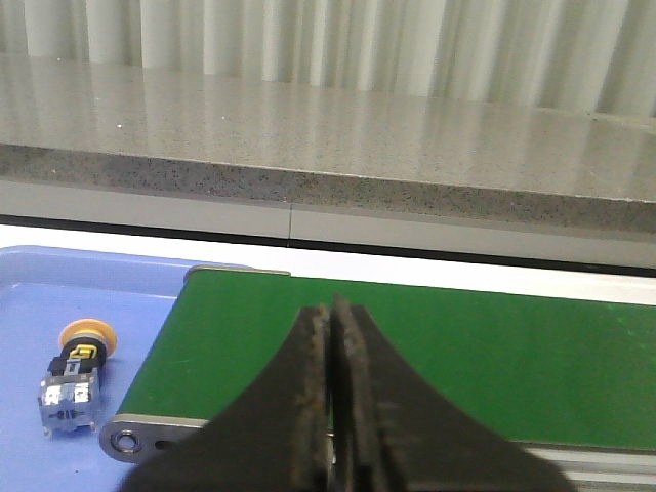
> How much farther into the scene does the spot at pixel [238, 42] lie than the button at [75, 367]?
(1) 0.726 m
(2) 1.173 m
1
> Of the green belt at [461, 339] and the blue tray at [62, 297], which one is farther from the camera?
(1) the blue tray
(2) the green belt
1
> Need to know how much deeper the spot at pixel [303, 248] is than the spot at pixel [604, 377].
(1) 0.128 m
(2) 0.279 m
2
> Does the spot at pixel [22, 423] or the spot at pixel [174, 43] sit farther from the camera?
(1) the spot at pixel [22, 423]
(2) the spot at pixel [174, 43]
2
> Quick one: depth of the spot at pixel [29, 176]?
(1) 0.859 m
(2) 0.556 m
2
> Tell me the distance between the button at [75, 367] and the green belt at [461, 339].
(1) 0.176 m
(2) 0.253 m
2
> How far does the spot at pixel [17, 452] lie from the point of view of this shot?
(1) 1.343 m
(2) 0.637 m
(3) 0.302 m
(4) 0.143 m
3
